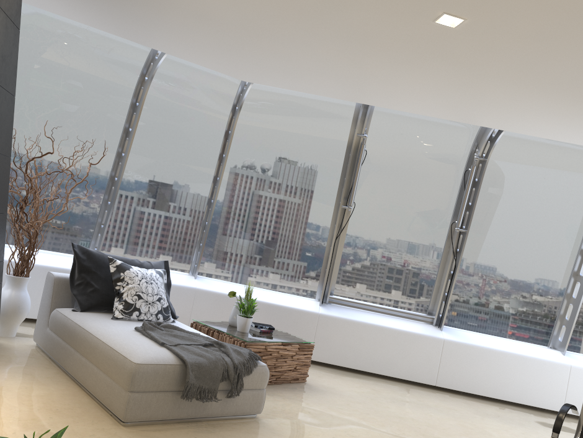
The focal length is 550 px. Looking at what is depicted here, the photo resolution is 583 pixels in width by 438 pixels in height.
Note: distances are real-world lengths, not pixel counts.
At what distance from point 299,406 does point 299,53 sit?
300 centimetres

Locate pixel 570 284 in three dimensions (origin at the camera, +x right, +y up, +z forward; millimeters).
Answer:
(3493, -824, 6851)

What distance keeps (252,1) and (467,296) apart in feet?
15.9

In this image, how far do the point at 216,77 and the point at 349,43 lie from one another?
2657mm

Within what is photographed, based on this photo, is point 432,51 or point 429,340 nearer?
point 432,51

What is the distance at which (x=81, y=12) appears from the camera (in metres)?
4.56

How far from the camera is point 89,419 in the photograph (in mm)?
3561

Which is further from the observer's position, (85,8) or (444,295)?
(444,295)

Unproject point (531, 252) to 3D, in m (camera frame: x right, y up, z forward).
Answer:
(3.00, -0.42, 6.84)

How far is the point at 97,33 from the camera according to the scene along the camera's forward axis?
568 cm

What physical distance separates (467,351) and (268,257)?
272cm

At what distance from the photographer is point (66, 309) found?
4.83 m

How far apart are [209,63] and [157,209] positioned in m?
2.26

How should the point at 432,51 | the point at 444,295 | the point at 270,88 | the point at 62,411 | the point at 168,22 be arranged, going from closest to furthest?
the point at 62,411, the point at 432,51, the point at 168,22, the point at 270,88, the point at 444,295

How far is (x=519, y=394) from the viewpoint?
258 inches

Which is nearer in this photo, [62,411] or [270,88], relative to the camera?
[62,411]

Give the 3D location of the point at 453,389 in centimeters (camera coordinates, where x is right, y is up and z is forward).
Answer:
(203, -214, 686)

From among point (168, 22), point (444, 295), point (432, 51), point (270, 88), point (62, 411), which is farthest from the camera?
point (444, 295)

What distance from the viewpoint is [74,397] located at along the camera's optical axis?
12.8 ft

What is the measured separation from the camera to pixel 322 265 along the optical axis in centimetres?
708

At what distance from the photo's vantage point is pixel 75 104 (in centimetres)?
602

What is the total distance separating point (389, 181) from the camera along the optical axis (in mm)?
6804

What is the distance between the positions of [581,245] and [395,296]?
2.36 meters
